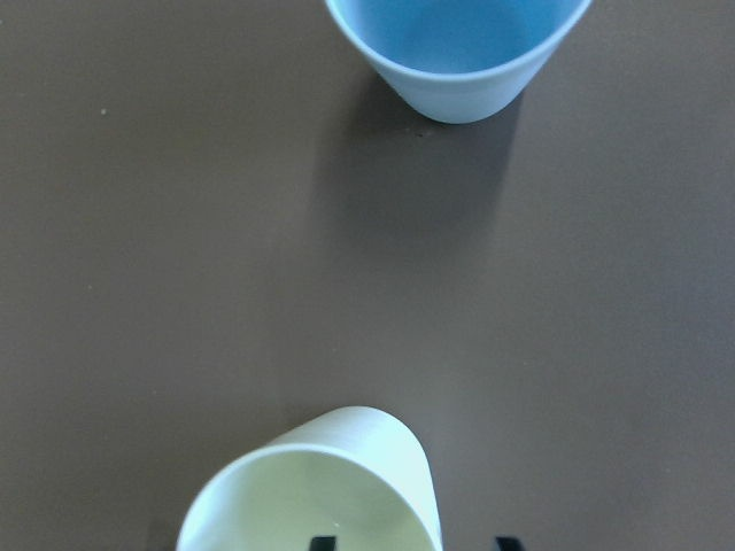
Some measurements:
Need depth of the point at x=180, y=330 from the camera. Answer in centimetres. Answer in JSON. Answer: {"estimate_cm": 23.7}
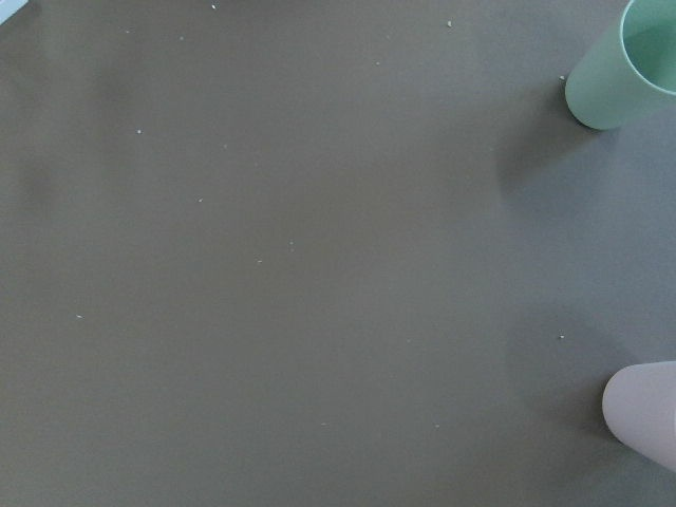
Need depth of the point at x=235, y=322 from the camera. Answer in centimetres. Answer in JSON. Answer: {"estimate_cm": 32.9}
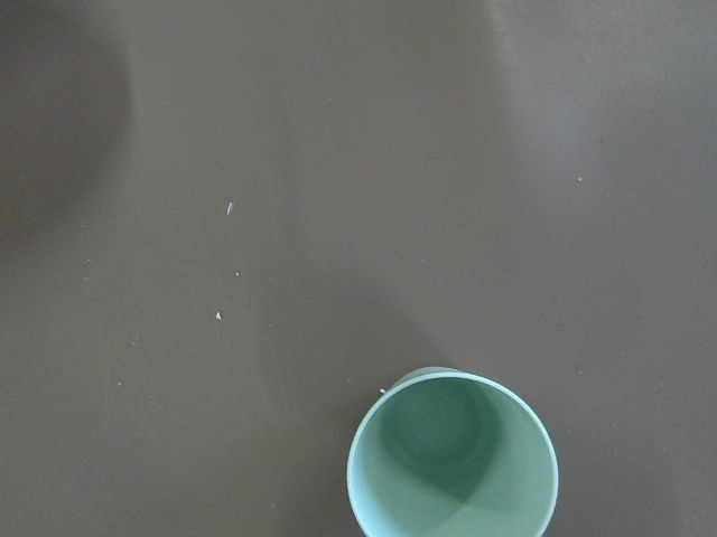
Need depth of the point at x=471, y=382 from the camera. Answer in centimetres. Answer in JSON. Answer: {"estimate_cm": 27.2}
